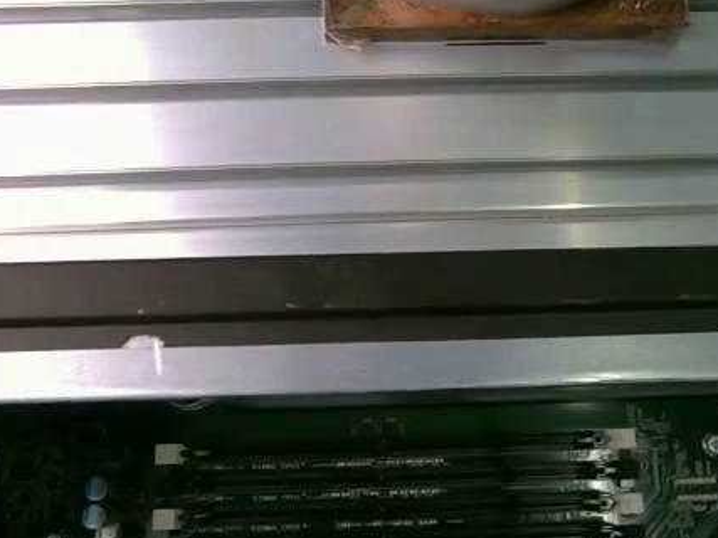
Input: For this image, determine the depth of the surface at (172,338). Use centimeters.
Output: About 8.8 cm from the camera.
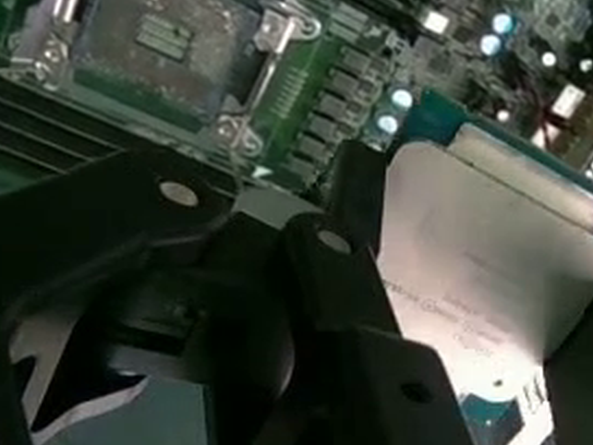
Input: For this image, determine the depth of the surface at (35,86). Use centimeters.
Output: About 36.3 cm from the camera.
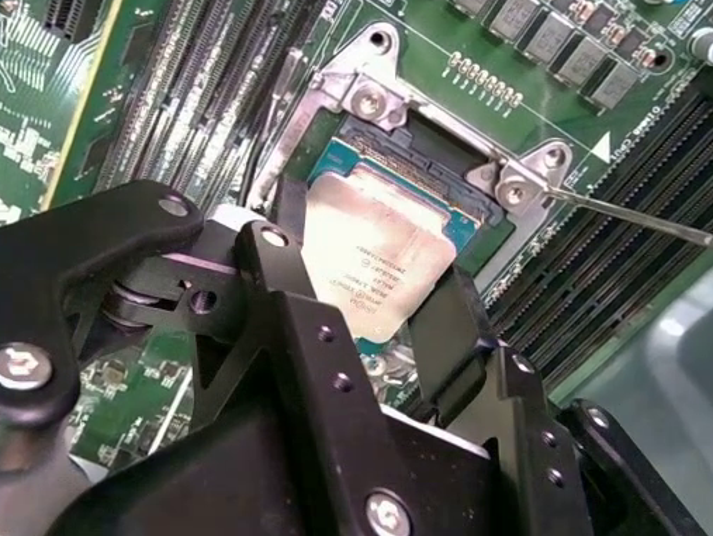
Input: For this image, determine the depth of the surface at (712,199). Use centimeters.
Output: About 16.0 cm from the camera.
